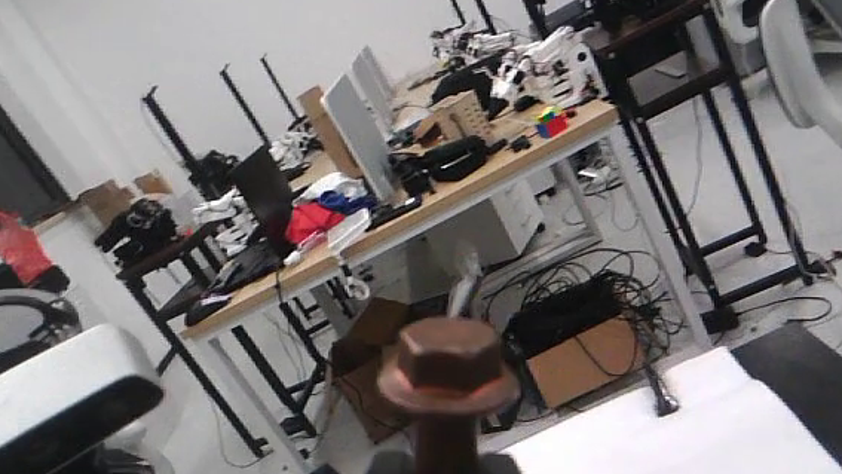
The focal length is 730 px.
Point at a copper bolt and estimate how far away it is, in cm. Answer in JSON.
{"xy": [447, 376], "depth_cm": 10.1}
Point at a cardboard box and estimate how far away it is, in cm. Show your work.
Pixel: (602, 354)
Edge pixels: (537, 387), (634, 338)
Span in pixels = sqrt((634 - 537)^2 + (387 - 338)^2) = 109 px
Physical span: about 29.9 cm
Depth = focal length * physical span / span in pixels = 730 * 29.9 / 109 = 200.2 cm
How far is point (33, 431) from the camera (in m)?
0.196
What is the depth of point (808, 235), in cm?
231.5
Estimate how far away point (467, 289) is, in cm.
194.1
